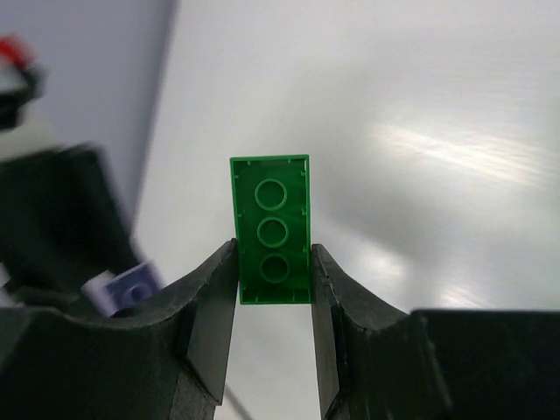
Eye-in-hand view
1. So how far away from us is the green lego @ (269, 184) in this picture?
0.146 m
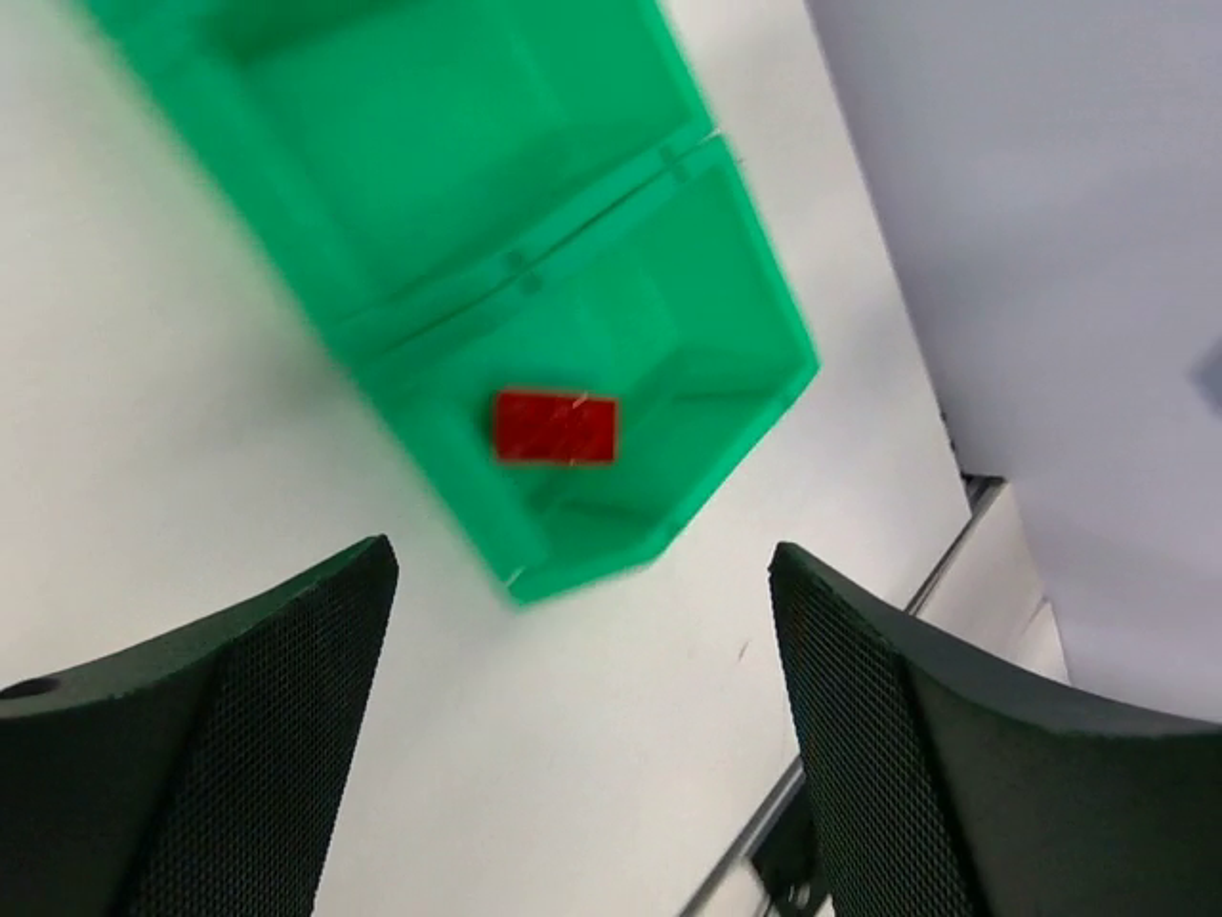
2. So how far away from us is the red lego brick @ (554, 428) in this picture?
0.334 m
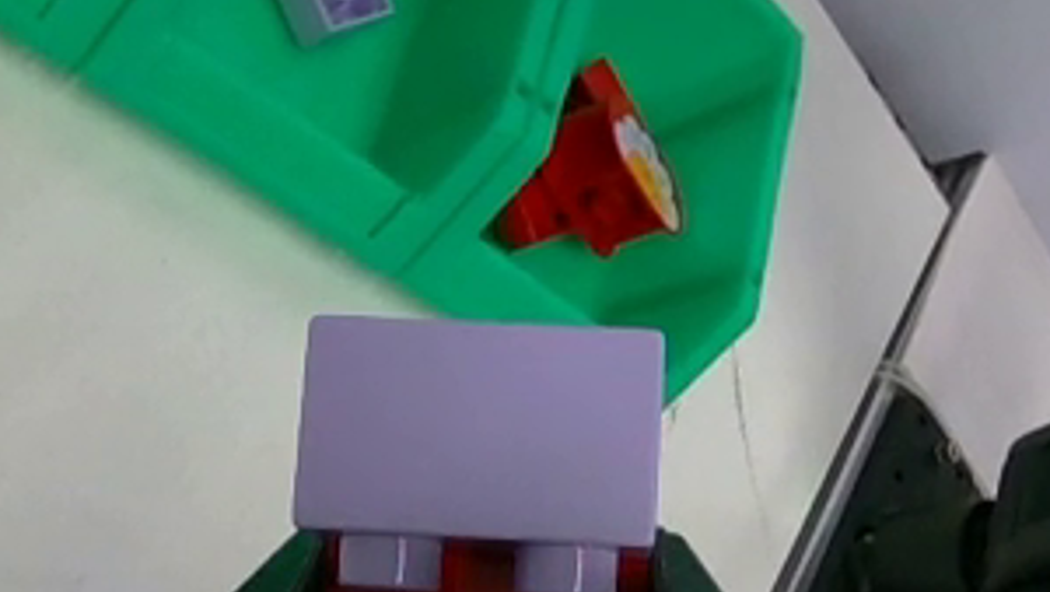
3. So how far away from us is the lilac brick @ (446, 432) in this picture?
0.117 m
